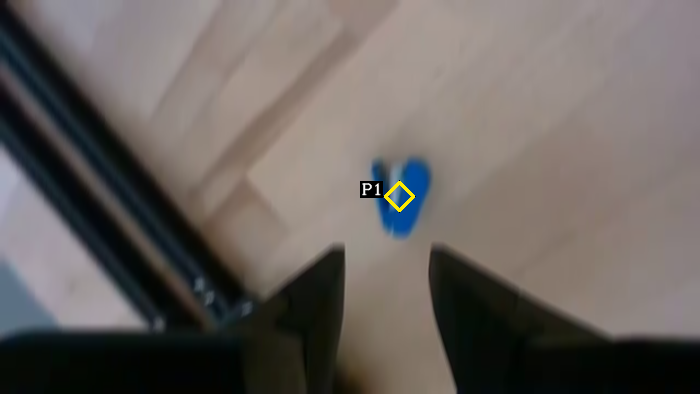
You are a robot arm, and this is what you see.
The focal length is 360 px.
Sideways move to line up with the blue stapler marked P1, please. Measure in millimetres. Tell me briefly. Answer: About 12 millimetres to the right.
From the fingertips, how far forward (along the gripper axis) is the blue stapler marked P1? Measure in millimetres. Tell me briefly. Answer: Looks like 68 millimetres.
